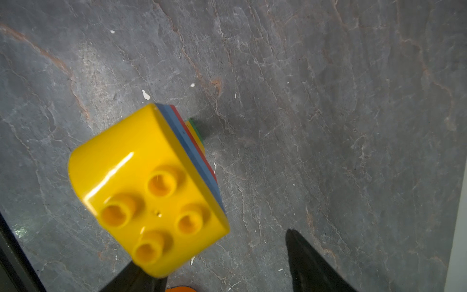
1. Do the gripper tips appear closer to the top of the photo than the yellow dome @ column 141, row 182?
no
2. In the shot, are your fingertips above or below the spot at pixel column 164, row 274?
above
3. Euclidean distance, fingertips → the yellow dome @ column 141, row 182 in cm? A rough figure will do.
6
